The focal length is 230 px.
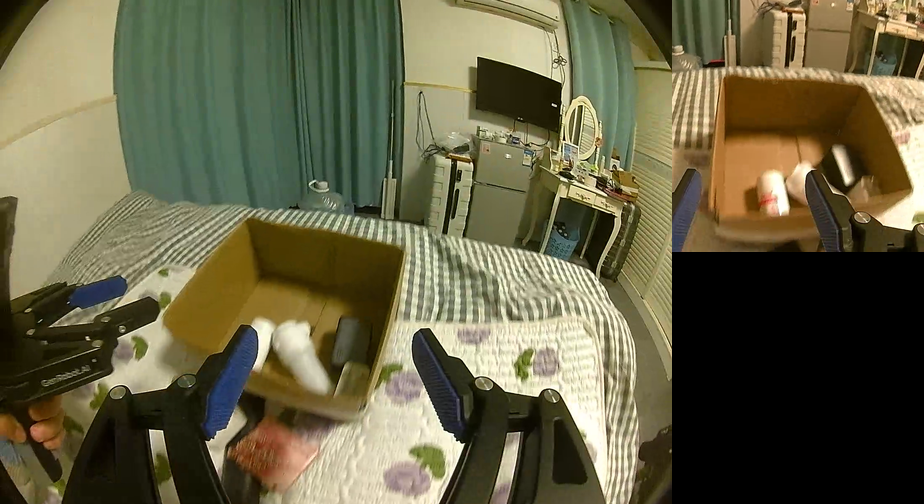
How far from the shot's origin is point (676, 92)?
417 millimetres

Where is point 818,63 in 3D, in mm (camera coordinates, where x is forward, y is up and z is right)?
(1907, 539, 188)

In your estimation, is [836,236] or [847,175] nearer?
[836,236]

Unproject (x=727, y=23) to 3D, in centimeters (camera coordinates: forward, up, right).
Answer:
(191.5, 98.2, -64.2)

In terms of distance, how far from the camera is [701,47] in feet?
6.474

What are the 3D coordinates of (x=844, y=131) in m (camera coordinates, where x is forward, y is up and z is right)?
(0.396, -0.010, 0.083)

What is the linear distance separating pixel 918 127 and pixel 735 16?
6.424ft

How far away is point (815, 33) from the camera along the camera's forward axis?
173.7 centimetres

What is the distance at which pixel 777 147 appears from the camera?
0.355 m

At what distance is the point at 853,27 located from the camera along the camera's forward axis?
202.5cm

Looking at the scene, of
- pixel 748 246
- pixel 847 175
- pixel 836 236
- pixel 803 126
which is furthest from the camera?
pixel 803 126

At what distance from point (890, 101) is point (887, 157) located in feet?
0.780

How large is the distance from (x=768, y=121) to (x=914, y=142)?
0.294 metres

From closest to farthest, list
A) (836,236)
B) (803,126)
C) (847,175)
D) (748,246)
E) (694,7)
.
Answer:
1. (836,236)
2. (748,246)
3. (847,175)
4. (803,126)
5. (694,7)

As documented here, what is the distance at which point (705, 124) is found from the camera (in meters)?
0.361

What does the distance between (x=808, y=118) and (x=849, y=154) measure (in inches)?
3.60

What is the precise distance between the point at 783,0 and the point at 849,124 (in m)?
1.563

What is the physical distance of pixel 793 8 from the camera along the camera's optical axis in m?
1.601

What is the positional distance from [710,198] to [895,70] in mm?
2704

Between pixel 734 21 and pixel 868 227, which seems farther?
pixel 734 21

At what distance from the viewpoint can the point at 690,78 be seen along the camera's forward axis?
456 millimetres

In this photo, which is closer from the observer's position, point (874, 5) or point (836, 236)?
point (836, 236)

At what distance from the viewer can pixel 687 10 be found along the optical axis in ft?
5.649
